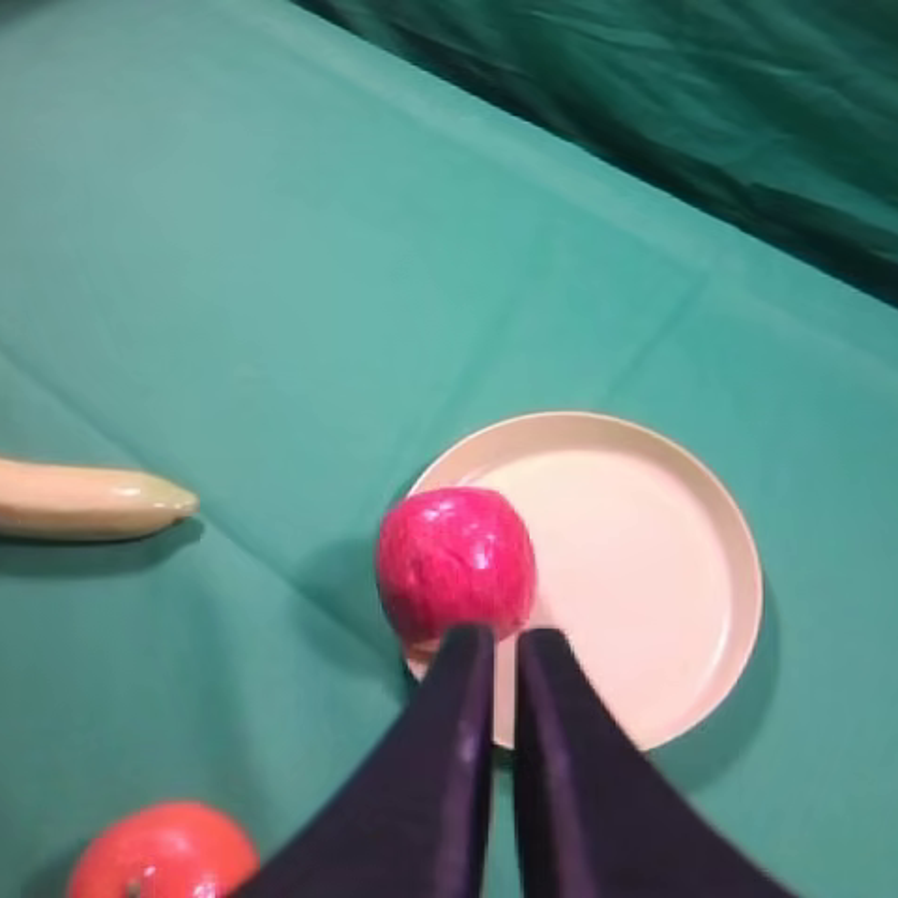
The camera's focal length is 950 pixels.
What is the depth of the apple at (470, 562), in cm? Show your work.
Real size ≈ 7.1 cm
Endpoints: (378, 577), (534, 553)
Size in pixels = sqrt((534 - 378)^2 + (577 - 553)^2) = 158 px
Depth = focal length * real size / size in pixels = 950 * 7.1 / 158 = 42.7 cm
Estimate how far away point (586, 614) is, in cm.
46.6
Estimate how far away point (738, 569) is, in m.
0.468
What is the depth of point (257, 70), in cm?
68.8
